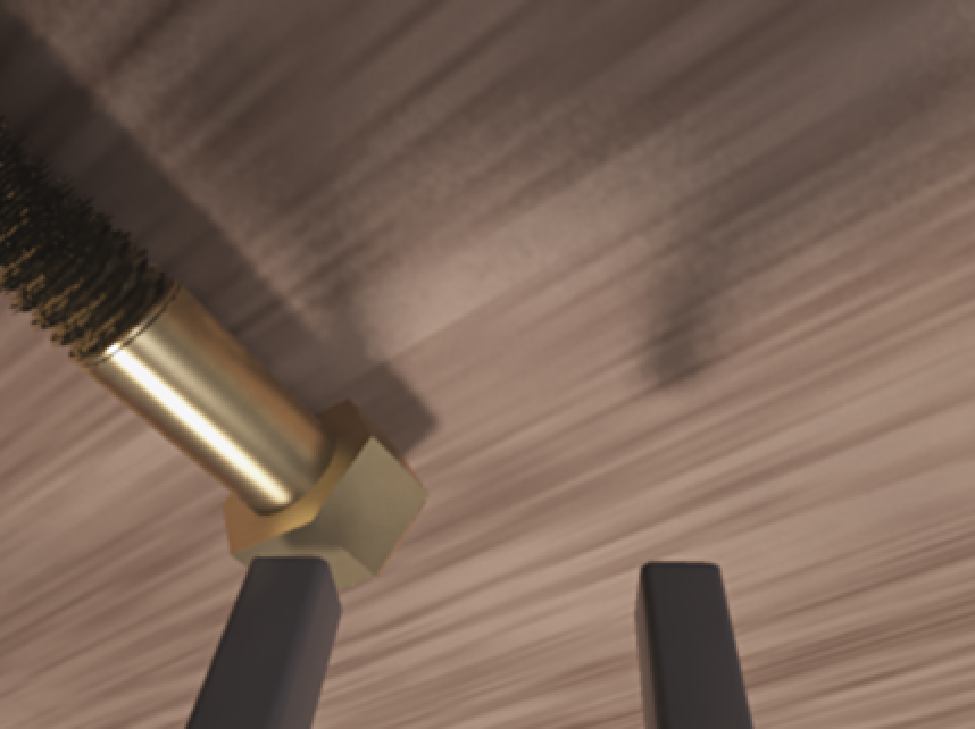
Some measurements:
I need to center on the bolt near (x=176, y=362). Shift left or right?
Should be left.

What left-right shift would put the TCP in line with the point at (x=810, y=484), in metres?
My estimate is 0.064 m right.

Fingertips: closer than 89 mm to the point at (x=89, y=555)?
No

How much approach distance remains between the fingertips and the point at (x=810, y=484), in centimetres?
About 4.2 cm along the axis.

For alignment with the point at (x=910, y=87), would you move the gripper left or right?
Confirmed: right.

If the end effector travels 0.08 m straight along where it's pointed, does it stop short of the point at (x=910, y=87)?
No

